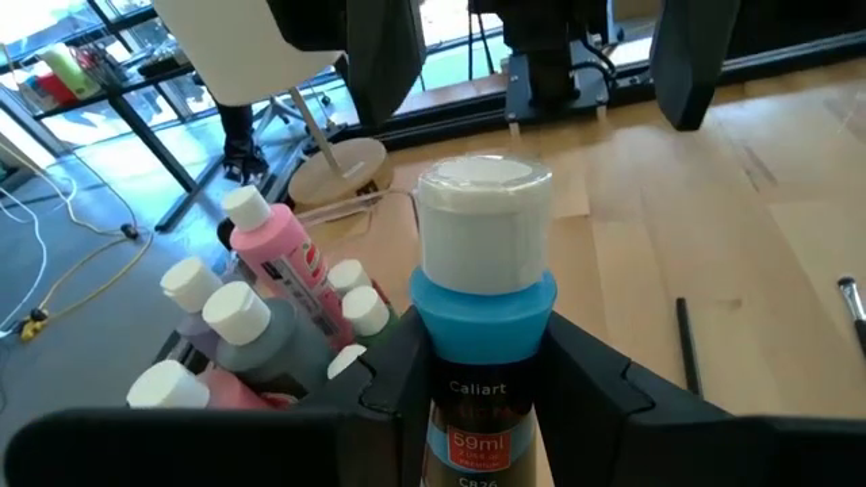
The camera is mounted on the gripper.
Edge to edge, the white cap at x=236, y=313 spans 3 cm.
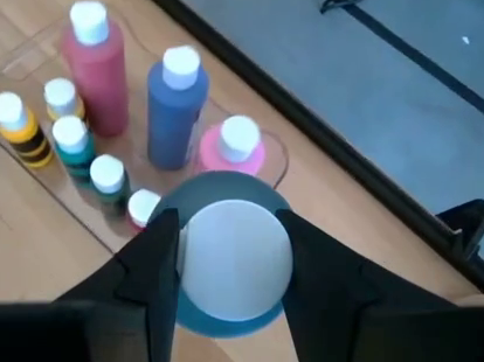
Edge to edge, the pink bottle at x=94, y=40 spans 5 cm.
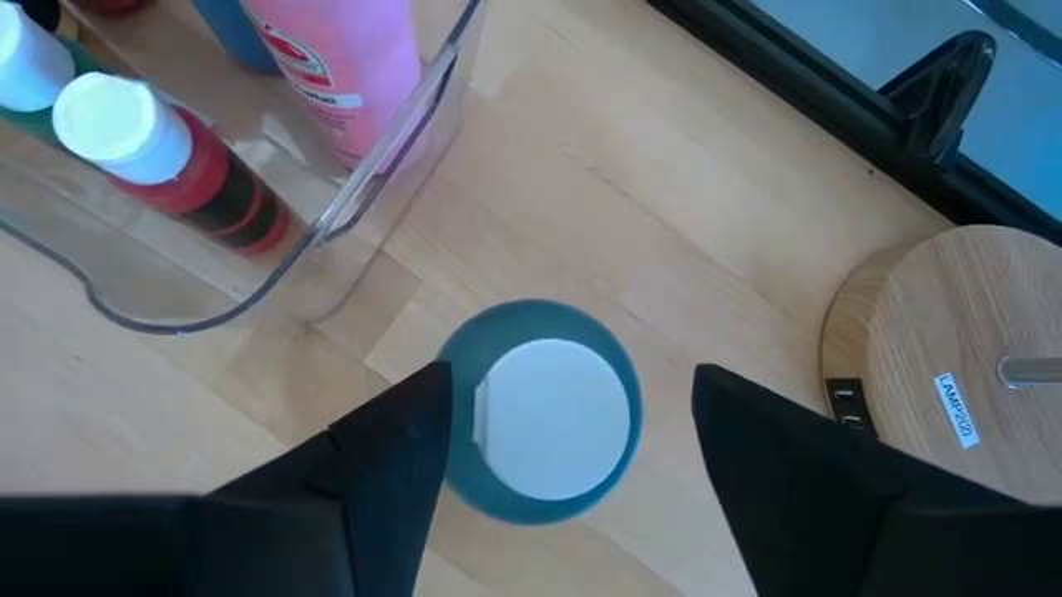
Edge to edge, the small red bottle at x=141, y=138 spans 3 cm.
